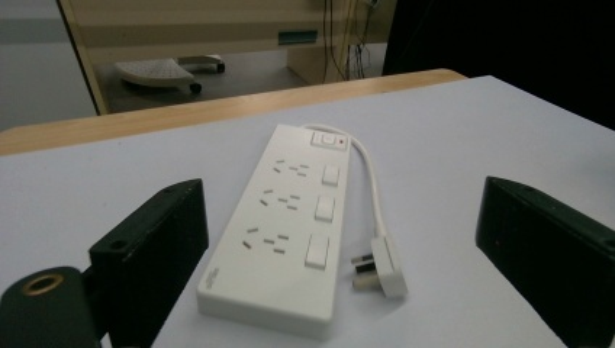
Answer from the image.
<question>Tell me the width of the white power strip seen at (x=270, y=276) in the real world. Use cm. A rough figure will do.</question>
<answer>8 cm.</answer>
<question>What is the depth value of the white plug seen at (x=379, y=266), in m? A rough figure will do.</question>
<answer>0.21 m.</answer>
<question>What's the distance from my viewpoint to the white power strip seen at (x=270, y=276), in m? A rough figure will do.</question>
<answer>0.20 m.</answer>
